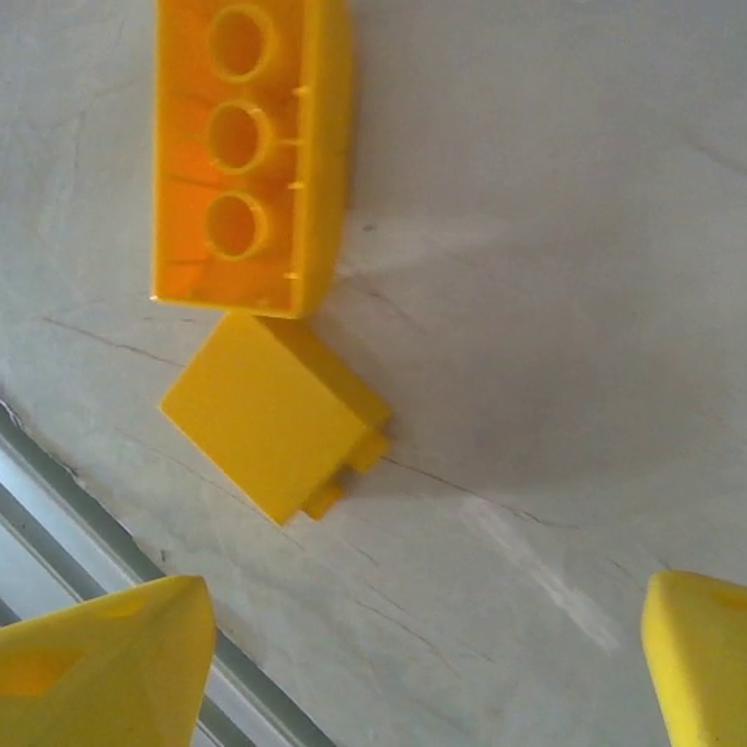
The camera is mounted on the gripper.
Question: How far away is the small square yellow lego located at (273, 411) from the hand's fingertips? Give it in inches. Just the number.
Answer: 2.0

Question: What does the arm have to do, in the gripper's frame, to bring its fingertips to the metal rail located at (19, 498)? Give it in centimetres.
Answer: 10.8 left / 2.9 down / 6.3 forward

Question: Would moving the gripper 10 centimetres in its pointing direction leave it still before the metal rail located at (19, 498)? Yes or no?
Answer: No.

